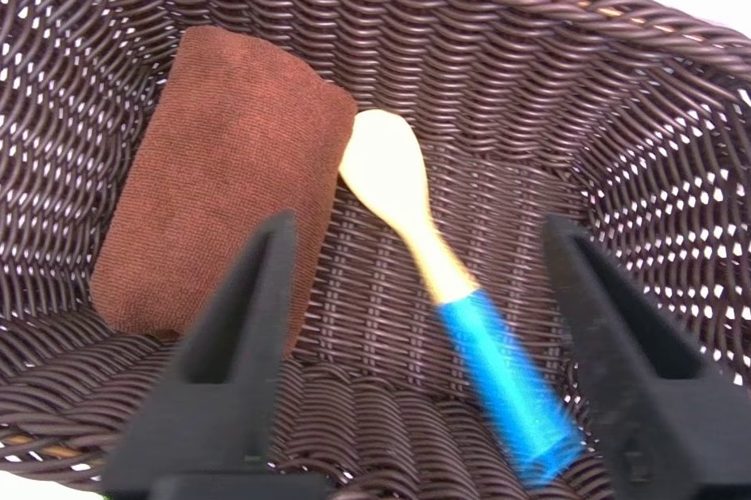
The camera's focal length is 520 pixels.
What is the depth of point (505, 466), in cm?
19.7
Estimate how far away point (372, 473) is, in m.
0.162
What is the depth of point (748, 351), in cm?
17.2
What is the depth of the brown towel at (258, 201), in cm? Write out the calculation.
Actual span ≈ 7.6 cm
Edge pixels: (131, 170), (328, 219)
Span in pixels = √((328 - 131)² + (219 - 170)²) = 203 px
Depth = focal length × actual span / span in pixels = 520 × 7.6 / 203 = 19.5 cm
